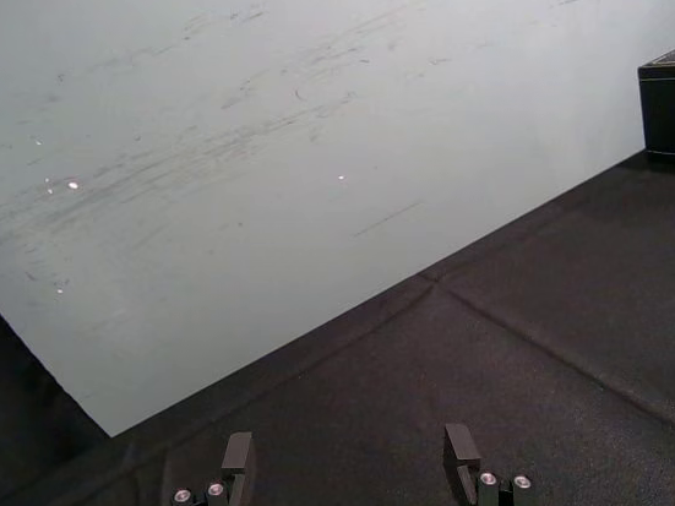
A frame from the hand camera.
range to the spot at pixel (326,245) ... 68.5 cm
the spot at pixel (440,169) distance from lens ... 69.7 cm
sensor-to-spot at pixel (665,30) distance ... 73.8 cm
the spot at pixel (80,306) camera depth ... 63.7 cm
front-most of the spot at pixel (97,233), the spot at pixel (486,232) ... The spot at pixel (97,233)
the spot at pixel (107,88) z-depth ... 59.6 cm
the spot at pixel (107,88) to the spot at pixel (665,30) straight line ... 80.3 cm
